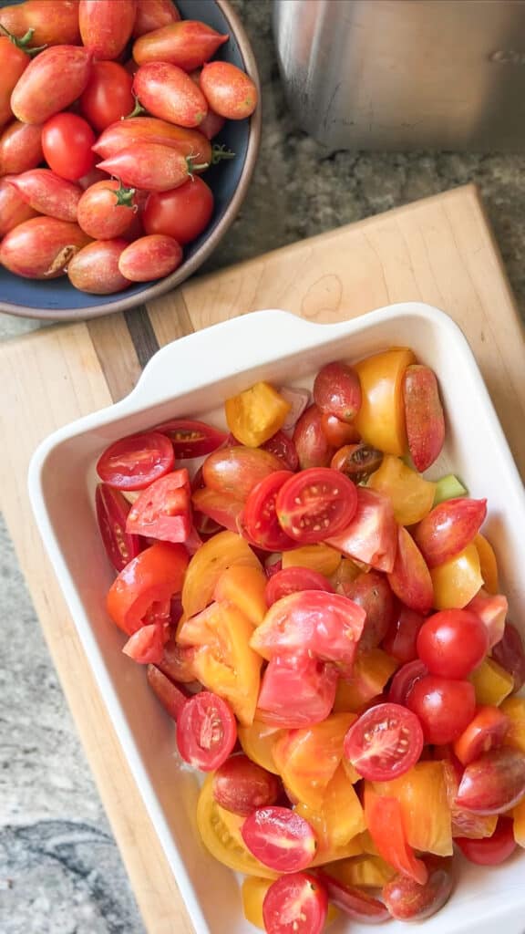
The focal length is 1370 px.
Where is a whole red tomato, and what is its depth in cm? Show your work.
Pixel: (180, 211)
Opposite edges: (144, 226), (212, 197)
Size in the image = √((212 - 144)² + (226 - 197)²) = 74 px
Physical size ≈ 3.2 cm
Distance = focal length · physical size / size in the image = 1370 · 3.2 / 74 = 59.2 cm
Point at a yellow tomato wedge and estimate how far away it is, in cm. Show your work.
Pixel: (383, 399)
Opposite edges: (382, 451), (385, 350)
Size in the image = √((385 - 382)² + (451 - 350)²) = 101 px
Physical size ≈ 4.2 cm
Distance = focal length · physical size / size in the image = 1370 · 4.2 / 101 = 57.0 cm
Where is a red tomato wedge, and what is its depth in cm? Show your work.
Pixel: (311, 627)
Opposite edges: (255, 629), (364, 624)
Size in the image = √((364 - 255)² + (629 - 624)²) = 109 px
Physical size ≈ 4.3 cm
Distance = focal length · physical size / size in the image = 1370 · 4.3 / 109 = 54.0 cm
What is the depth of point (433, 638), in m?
0.557
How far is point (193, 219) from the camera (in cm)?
60.0
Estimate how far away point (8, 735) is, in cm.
69.0
